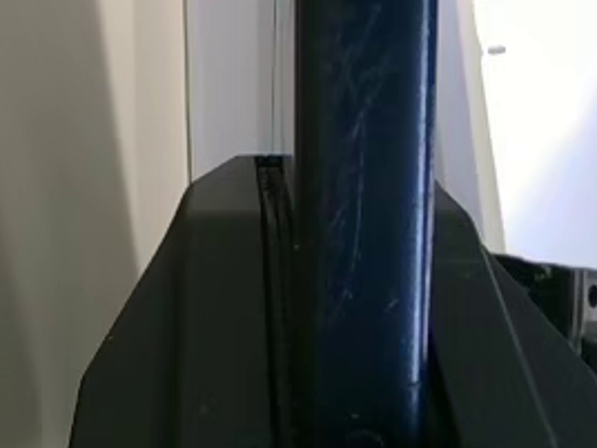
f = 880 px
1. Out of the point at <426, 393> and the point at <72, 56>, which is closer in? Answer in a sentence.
The point at <426, 393> is closest.
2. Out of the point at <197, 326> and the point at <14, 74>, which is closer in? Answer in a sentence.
The point at <197, 326> is closest.
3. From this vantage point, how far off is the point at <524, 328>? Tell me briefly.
Depth: 2.9 inches.
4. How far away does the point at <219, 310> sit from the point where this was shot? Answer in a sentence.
It's 2.8 inches away.
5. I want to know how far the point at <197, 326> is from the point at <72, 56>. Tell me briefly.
Roughly 4.2 inches in a straight line.
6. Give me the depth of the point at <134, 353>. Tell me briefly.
Roughly 2.7 inches from the viewpoint.
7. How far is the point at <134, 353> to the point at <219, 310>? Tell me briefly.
approx 0.3 inches
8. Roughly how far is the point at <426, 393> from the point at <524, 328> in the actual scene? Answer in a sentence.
The distance is about 0.5 inches.
